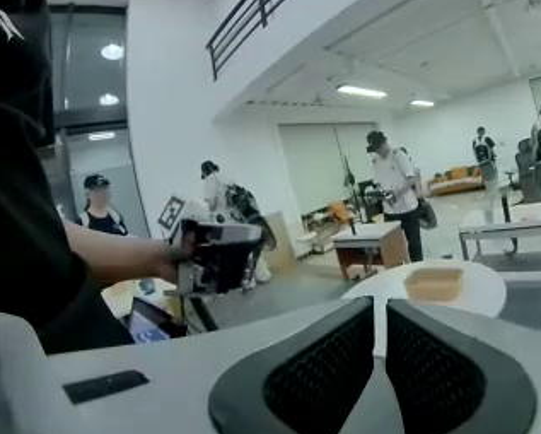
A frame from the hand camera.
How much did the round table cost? Can't tell from the photo.
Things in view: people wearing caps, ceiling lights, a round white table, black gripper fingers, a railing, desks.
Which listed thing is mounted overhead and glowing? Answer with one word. Lights
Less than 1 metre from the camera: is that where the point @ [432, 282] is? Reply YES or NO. YES.
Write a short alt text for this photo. A gripper's view of a bright, white-walled room where several people in caps stand among tables and equipment.
